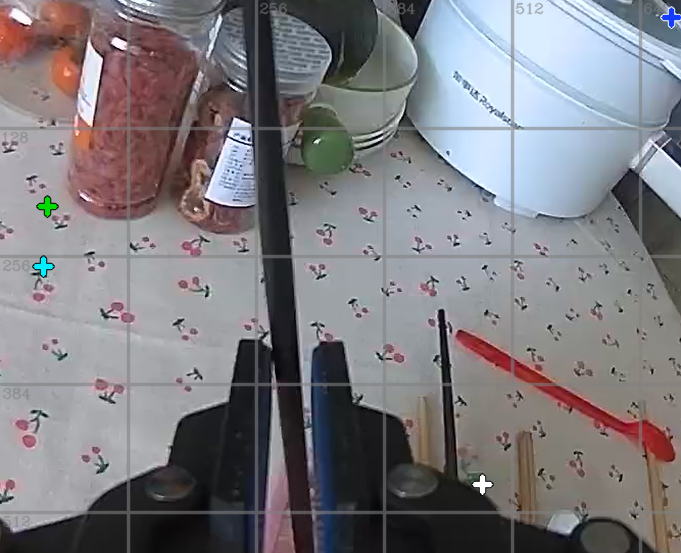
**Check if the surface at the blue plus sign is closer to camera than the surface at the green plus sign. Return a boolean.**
false

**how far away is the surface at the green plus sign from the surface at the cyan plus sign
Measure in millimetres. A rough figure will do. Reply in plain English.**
The segment joining the surface at the cyan plus sign and the surface at the green plus sign has a length of 43 mm.

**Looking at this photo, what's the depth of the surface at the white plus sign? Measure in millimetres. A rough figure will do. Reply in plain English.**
The estimated depth of the surface at the white plus sign from the camera is 317 mm.

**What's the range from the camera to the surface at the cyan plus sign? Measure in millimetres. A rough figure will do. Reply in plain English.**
Along the camera's viewing axis, the surface at the cyan plus sign is 295 mm out.

